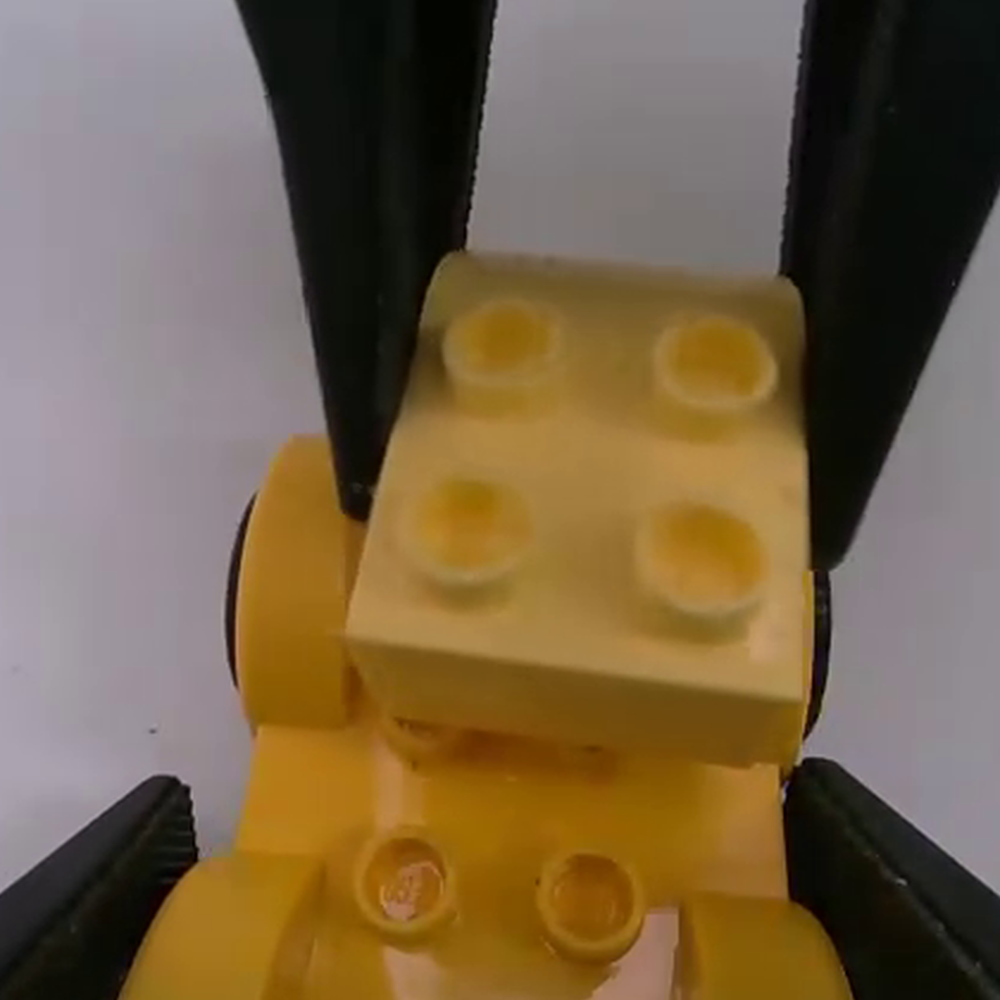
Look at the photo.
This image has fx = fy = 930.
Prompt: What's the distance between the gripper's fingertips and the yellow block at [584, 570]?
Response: 4.0 cm.

